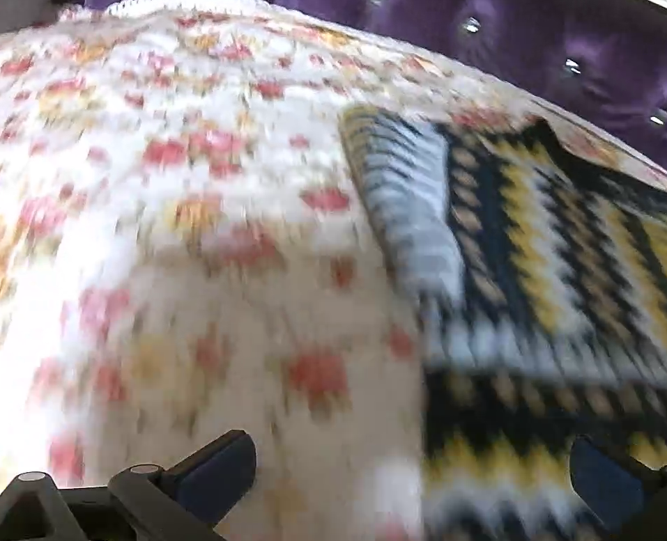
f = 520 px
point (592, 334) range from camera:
7.9 inches
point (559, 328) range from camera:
7.8 inches
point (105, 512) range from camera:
3.3 inches
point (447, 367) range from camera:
7.1 inches
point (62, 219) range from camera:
7.8 inches
